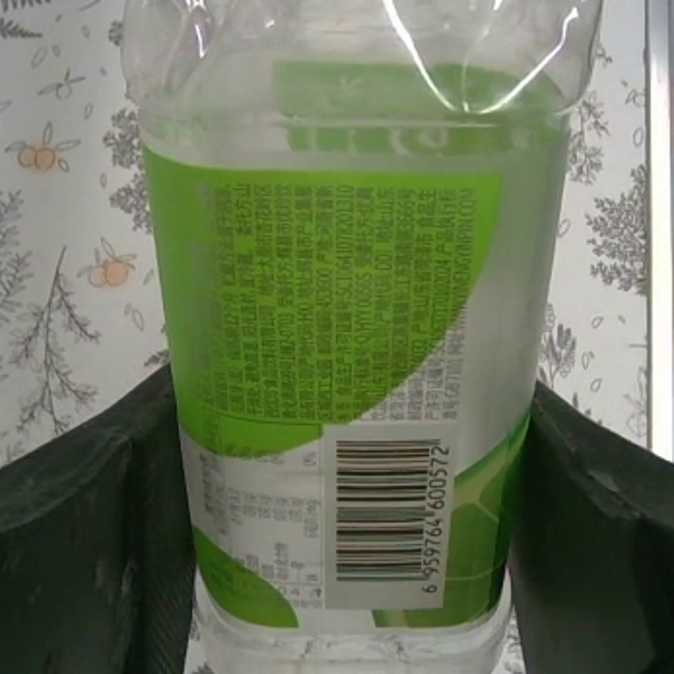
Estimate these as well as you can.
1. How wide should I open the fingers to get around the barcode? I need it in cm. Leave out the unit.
1.4
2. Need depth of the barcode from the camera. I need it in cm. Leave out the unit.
10.0
